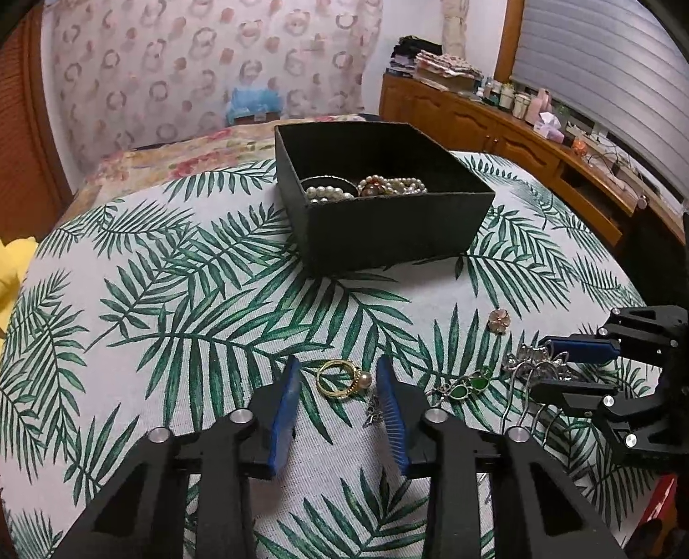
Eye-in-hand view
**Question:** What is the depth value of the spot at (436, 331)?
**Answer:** Approximately 157 millimeters

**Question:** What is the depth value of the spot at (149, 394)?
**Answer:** Approximately 111 millimeters

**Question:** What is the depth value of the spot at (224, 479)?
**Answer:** Approximately 49 millimeters

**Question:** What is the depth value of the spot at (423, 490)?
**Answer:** Approximately 98 millimeters

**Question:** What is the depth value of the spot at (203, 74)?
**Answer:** Approximately 1288 millimeters

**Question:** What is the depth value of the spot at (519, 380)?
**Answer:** Approximately 138 millimeters

